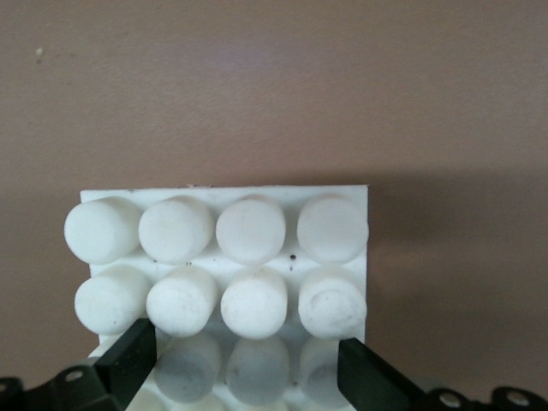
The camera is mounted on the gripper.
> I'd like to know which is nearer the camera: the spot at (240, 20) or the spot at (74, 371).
the spot at (74, 371)
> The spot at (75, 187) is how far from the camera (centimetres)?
15.5 cm
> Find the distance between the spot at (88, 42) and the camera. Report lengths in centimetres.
14.4 cm
